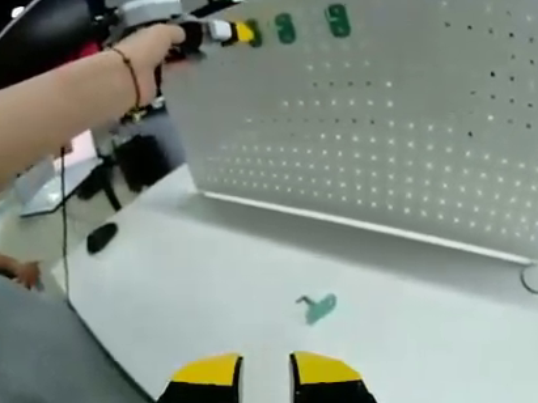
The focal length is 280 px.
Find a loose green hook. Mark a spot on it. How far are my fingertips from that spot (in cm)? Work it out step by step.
Where the fingertips would meet: pixel (288, 338), depth ≈ 12.8 cm
Loose green hook: pixel (316, 306), depth ≈ 31.3 cm
Forward = object depth − fingertip depth = 31.3 − 12.8 = 18.5 cm
Right of the fingertips ≈ 4.8 cm
Down from the fingertips ≈ 4.1 cm
Distance = √(forward² + right² + down²) = √(18.5² + 4.8² + 4.1²) = 19.5 cm
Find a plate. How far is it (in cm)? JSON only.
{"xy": [406, 110], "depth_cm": 28.7}
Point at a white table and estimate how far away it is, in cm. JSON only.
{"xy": [471, 347], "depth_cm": 22.8}
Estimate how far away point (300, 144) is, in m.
0.413
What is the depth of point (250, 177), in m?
0.523
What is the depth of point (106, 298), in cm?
42.8
